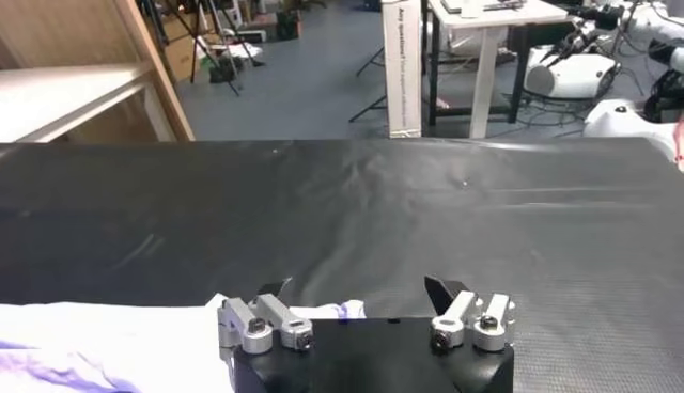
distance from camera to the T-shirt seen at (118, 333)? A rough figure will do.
roughly 0.3 meters
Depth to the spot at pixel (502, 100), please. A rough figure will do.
roughly 2.4 meters
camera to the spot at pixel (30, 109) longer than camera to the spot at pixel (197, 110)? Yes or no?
no
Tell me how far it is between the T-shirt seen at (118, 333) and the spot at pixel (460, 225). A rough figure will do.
roughly 0.3 meters
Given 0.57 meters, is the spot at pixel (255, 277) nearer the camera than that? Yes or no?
yes
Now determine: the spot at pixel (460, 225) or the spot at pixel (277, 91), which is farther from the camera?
the spot at pixel (277, 91)
